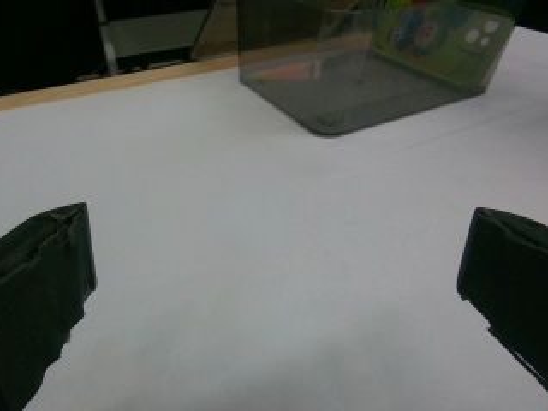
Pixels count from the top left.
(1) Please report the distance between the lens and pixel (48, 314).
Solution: The depth is 66 mm.
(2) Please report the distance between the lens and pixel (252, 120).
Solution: The depth is 343 mm.
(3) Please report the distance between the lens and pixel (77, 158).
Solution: The depth is 283 mm.
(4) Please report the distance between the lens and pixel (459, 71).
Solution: The depth is 361 mm.
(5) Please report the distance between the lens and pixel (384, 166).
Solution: The depth is 293 mm.
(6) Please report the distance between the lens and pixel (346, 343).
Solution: The depth is 176 mm.
